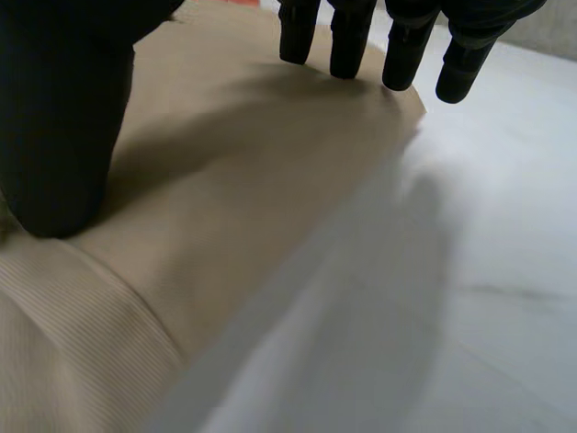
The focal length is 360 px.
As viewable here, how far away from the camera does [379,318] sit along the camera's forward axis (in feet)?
0.421

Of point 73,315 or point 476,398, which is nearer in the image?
point 73,315

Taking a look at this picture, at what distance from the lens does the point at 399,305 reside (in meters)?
0.133

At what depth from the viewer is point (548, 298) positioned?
144 mm

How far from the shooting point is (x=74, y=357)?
0.071m

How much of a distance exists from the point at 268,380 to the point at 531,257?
0.129m

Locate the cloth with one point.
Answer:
(231,179)

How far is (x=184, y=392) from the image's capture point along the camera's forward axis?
0.339 feet

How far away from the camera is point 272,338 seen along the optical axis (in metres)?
0.119

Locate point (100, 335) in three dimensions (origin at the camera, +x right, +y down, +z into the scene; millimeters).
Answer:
(-39, 24, 74)

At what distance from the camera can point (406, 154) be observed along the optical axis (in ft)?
0.713

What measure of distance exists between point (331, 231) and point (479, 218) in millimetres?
77

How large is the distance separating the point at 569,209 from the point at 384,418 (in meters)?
0.166

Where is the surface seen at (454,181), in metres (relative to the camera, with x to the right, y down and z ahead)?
(0.092, -0.019, 0.201)

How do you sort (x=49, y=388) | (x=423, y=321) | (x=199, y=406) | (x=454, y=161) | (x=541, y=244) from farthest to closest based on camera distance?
(x=454, y=161) → (x=541, y=244) → (x=423, y=321) → (x=199, y=406) → (x=49, y=388)

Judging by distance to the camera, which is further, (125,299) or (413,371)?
(413,371)

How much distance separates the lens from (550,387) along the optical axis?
115mm
